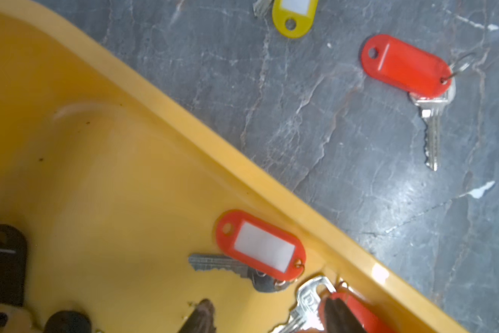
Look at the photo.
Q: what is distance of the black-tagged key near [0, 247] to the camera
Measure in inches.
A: 4.9 in from the camera.
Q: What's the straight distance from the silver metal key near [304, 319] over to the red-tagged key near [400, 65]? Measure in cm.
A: approx 13.5 cm
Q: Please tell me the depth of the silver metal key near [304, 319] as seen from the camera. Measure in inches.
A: It's roughly 5.3 in from the lens.
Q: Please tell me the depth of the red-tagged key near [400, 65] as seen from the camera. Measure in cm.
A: 13.5 cm from the camera.
